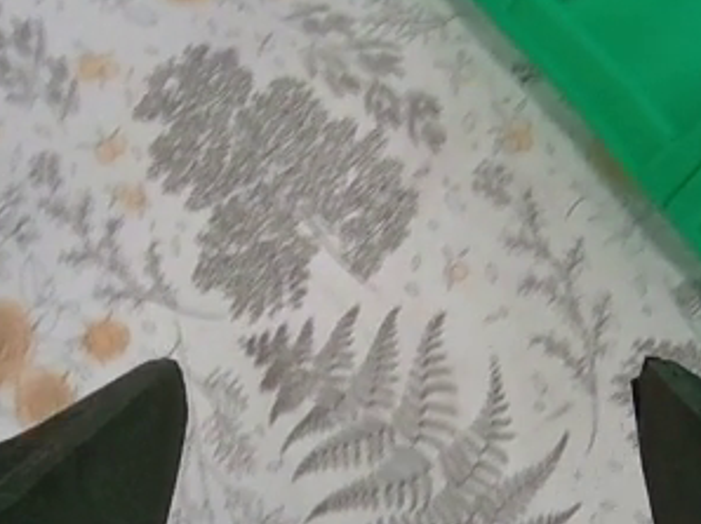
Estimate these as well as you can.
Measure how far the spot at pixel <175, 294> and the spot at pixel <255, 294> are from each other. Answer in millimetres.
38 mm.

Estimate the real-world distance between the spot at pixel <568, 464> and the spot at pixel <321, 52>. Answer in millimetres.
220 mm.

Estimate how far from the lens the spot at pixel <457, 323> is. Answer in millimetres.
390 mm.

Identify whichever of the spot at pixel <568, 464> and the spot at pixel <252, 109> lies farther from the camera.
The spot at pixel <252, 109>.

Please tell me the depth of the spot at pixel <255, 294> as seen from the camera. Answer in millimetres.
414 mm.

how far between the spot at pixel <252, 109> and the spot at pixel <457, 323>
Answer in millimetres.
143 mm.

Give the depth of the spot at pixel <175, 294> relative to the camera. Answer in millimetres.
423 mm.

